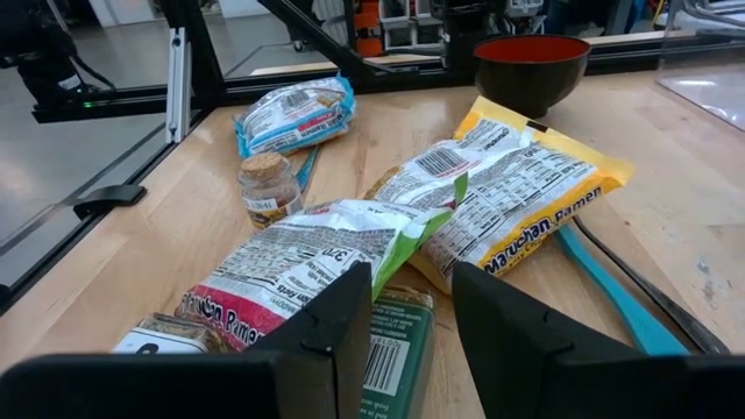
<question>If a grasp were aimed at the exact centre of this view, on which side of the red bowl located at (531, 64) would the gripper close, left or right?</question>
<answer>left</answer>
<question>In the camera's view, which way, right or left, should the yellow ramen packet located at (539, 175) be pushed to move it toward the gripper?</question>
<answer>left</answer>
